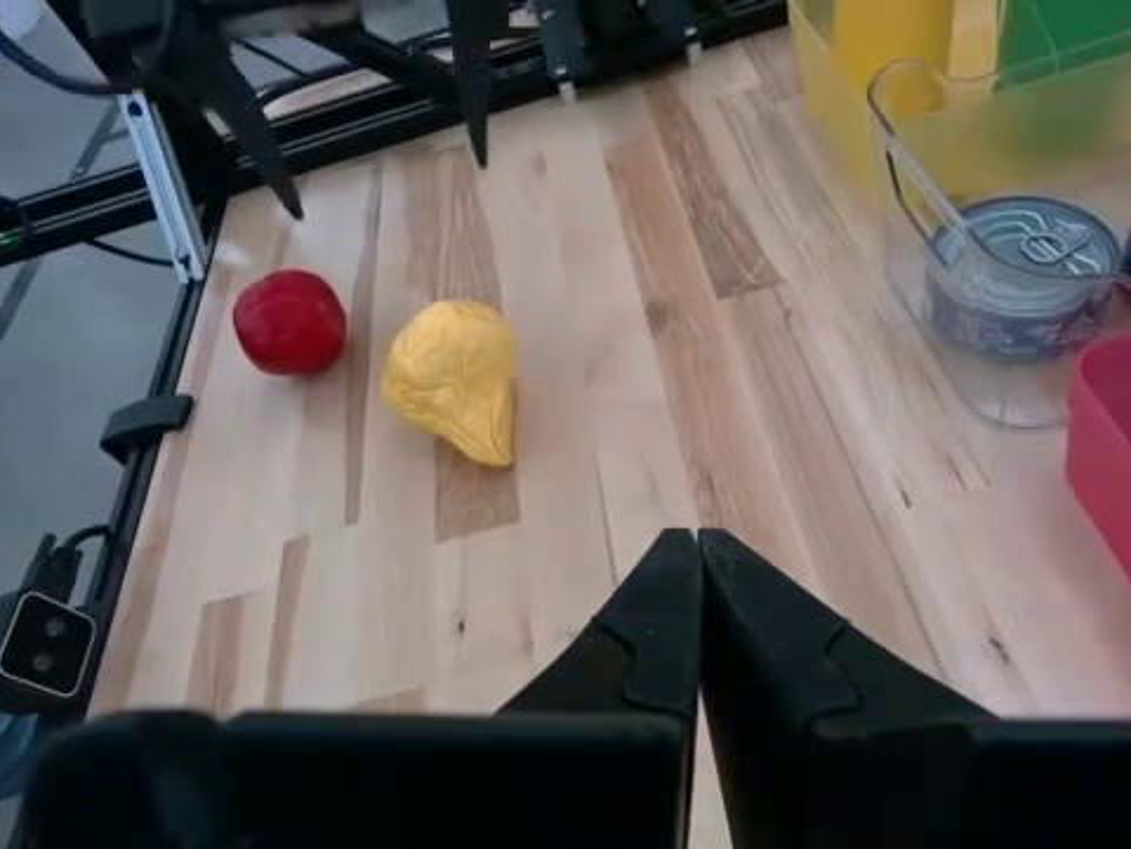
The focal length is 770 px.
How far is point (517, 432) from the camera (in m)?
0.426
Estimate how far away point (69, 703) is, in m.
0.371
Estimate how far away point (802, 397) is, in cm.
39.8
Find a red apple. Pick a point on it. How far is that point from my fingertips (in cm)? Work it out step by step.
Where the fingertips would meet: pixel (695, 557), depth ≈ 10.9 cm
Red apple: pixel (288, 314), depth ≈ 45.7 cm
Ahead = object depth - fingertip depth = 45.7 - 10.9 = 34.8 cm
Right of the fingertips ≈ -20.9 cm
Down from the fingertips ≈ -8.5 cm
Distance = √(ahead² + right² + down²) = √(34.8² + (-20.9)² + (-8.5)²) = 41.5 cm
